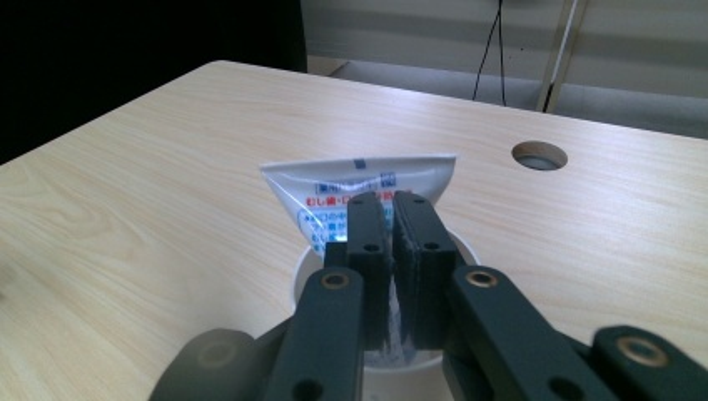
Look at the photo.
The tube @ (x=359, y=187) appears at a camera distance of 127 millimetres.
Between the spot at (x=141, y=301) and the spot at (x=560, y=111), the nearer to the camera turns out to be the spot at (x=141, y=301).
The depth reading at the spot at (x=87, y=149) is 444 millimetres.
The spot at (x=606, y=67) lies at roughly 1294 millimetres from the camera.
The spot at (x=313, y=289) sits 69 millimetres from the camera.
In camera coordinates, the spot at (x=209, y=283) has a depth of 272 millimetres.
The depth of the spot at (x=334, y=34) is 1668 millimetres.
